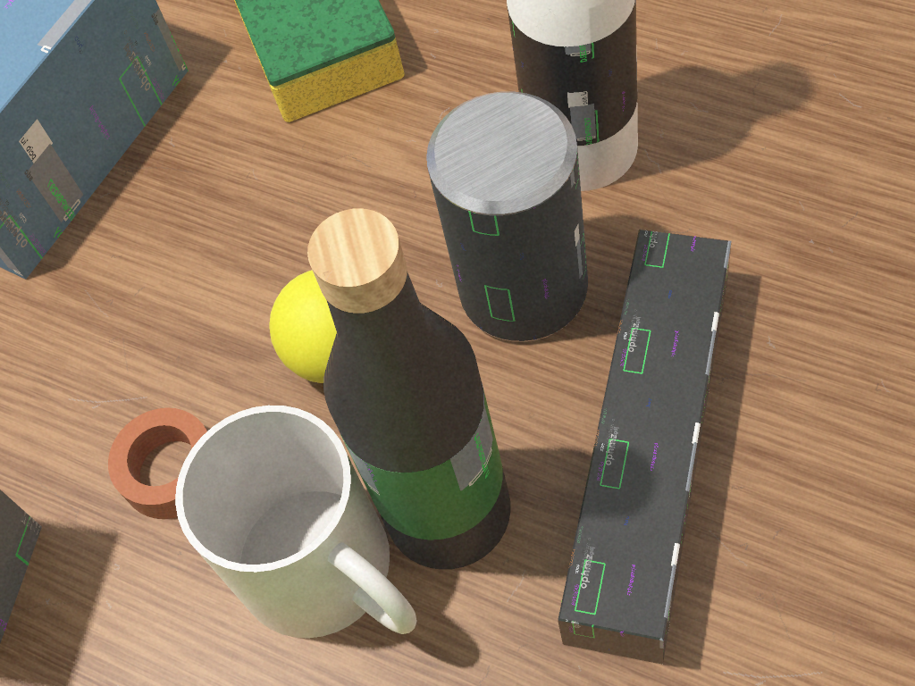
What's the range from the camera to the mug near (277, 511)? In millimeters, please.
Answer:
639 millimeters
Quick one: the box near (646, 449) nearer the lens than the bottle near (407, 398)?
Answer:
No
Depth to the spot at (238, 582), please. In millimeters, please.
Answer:
550 millimeters
Depth estimate for the spot at (289, 581), please. In millimeters, please.
Answer:
545 millimeters
What's the spatial distance between the mug near (277, 511) and the bottle near (407, 398)? In millimeters, please.
Answer:
181 millimeters
Checking: how far is the spot at (265, 590) from my camera right now? In millimeters, please.
Answer:
552 millimeters
